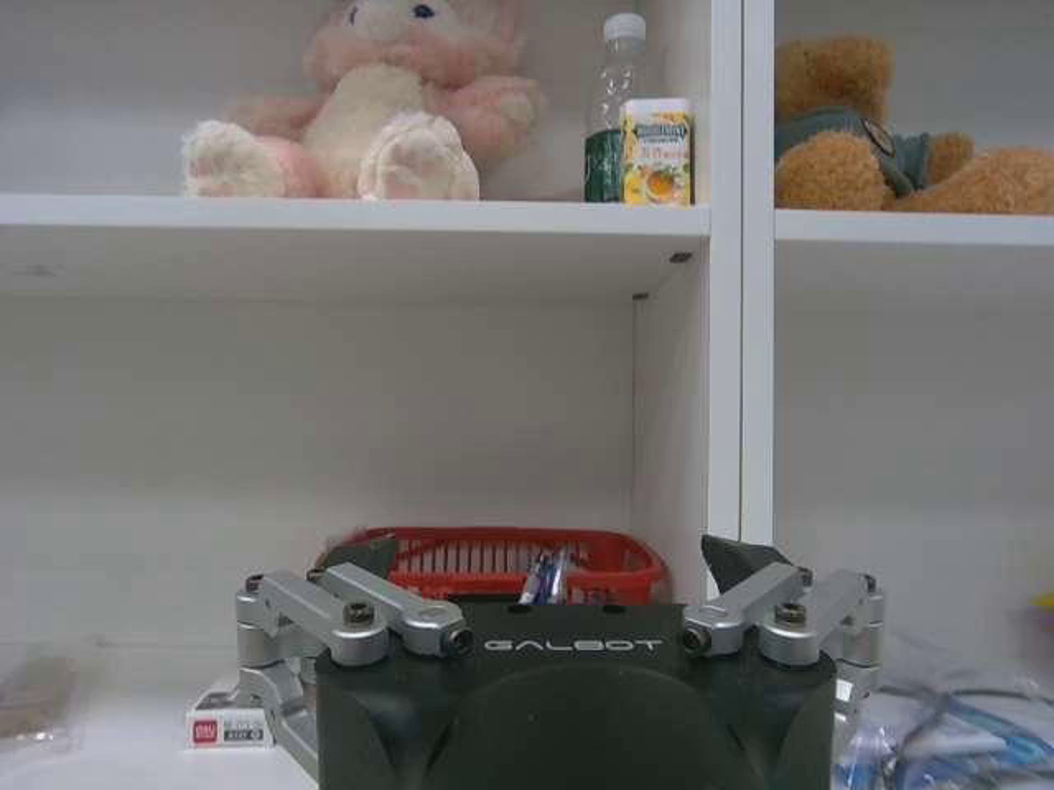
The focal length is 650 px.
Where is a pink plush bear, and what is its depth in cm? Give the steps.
Pixel: (419, 99)
Edge pixels: (256, 99), (540, 99)
Size in the image = 540 - 256 = 284 px
True size ≈ 22.9 cm
Depth = focal length × true size / size in the image = 650 × 22.9 / 284 = 52.4 cm
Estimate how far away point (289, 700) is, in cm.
15.3
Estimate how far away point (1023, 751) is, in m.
0.385
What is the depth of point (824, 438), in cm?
61.1
